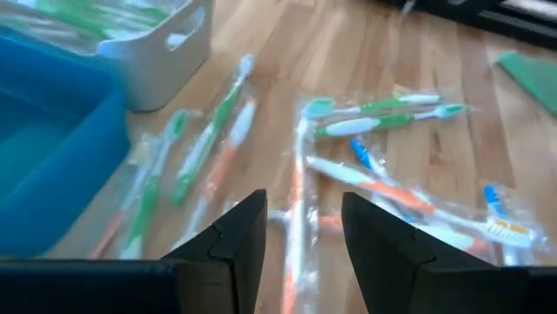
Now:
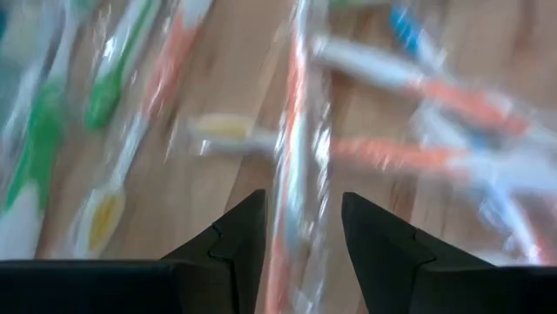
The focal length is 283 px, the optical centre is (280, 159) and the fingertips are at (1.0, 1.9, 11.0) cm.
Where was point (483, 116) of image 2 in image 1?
[410, 204]
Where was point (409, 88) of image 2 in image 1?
[365, 186]
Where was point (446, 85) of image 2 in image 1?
[388, 186]
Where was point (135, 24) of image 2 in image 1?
[204, 145]
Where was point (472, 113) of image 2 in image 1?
[403, 202]
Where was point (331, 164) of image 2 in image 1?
[319, 230]
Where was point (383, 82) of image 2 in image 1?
[349, 182]
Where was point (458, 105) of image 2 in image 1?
[394, 197]
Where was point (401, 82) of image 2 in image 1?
[360, 182]
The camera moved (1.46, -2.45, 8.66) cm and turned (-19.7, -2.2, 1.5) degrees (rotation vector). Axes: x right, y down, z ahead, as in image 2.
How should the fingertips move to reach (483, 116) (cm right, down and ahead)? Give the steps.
Match in image 1: (410, 204)
Lens distortion: small
Corrected for the turn = (410, 204) rotated by (19.7, 2.2, -1.5) degrees = (424, 102)
Disparity in x = 424 - 483 = -59 px
Pixels from centre = 424 - 280 = 144 px
Depth = (focal length * move right - pixels from centre * move ahead) / disparity = (283 * 1.46 - 144 * 8.66) / (-59) = (413.18 - 1247.04) / (-59) = -833.86 / (-59) = 14.1 cm
Right of the camera ≈ 10.3 cm
Down from the camera ≈ -2.2 cm
From the fingertips = (right, down, depth) - fingertips = (10.3, -2.2, 14.1) - (1.0, 1.9, 11.0) = (9.3, -4.1, 3.1) cm
Would the fingertips close on that exact spot? no
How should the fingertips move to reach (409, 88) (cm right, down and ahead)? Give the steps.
Match in image 1: (365, 186)
Lens distortion: small
Corrected for the turn = (365, 186) rotated by (19.7, 2.2, -1.5) degrees = (379, 84)
Disparity in x = 379 - 409 = -30 px
Pixels from centre = 379 - 280 = 99 px
Depth = (focal length * move right - pixels from centre * move ahead) / disparity = (283 * 1.46 - 99 * 8.66) / (-30) = (413.18 - 857.34) / (-30) = -444.16 / (-30) = 14.8 cm
Right of the camera = (x - centre x) * depth / focal length = (409 - 280) * 14.8 / 283 = 6.7 cm
Down from the camera = (y - centre y) * depth / focal length = (88 - 159) * 14.8 / 283 = -3.7 cm
From the fingertips = (right, down, depth) - fingertips = (6.7, -3.7, 14.8) - (1.0, 1.9, 11.0) = (5.7, -5.6, 3.8) cm
Would the fingertips close on that exact spot? no
